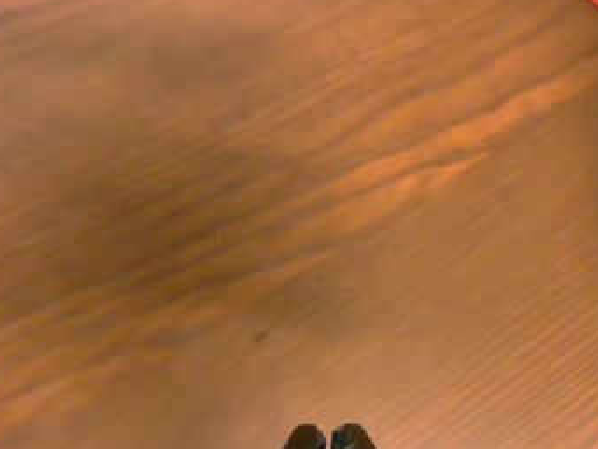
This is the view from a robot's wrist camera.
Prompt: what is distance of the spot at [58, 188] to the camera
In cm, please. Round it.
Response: 31 centimeters

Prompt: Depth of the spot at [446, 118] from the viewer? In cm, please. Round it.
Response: 32 centimeters

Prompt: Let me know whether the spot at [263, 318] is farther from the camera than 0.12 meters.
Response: Yes

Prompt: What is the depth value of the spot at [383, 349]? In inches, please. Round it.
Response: 11 inches

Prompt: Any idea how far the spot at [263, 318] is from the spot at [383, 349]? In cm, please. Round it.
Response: 6 centimeters

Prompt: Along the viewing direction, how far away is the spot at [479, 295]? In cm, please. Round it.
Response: 29 centimeters

